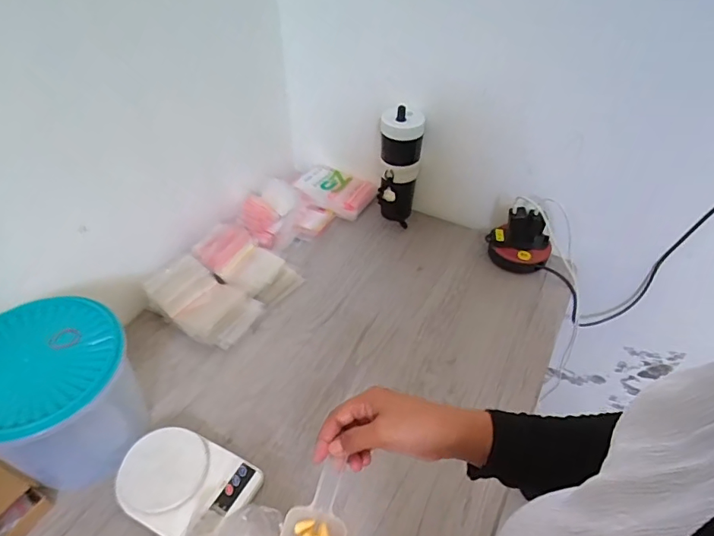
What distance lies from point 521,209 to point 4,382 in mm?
872

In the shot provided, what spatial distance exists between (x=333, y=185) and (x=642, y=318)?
751mm

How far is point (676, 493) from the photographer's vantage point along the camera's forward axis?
247 millimetres

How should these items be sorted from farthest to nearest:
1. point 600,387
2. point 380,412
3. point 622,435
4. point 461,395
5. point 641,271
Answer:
point 600,387 > point 641,271 > point 461,395 > point 380,412 > point 622,435

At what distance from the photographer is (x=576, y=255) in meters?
1.02

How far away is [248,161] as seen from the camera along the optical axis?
3.517ft

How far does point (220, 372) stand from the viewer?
2.604ft

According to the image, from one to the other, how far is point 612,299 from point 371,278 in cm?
55.5

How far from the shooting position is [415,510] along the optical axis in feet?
2.11

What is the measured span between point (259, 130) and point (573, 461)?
87.3cm

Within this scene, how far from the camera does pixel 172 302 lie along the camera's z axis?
85.1 centimetres

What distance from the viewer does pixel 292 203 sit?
106.0cm

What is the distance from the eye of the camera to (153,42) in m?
0.91

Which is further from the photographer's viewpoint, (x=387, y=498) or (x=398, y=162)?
(x=398, y=162)

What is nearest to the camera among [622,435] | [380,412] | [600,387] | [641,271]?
[622,435]

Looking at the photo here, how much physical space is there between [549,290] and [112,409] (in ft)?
2.64

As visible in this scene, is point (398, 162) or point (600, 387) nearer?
point (398, 162)

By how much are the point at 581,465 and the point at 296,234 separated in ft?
2.37

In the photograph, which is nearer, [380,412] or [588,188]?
[380,412]

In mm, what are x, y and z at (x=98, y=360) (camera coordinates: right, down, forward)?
(-321, 115, 604)

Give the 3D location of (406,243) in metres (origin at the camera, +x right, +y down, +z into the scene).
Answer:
(0.105, -0.051, 1.036)

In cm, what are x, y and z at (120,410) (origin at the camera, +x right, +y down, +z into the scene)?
(-32.0, 19.2, 65.4)

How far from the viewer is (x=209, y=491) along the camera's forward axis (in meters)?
0.64
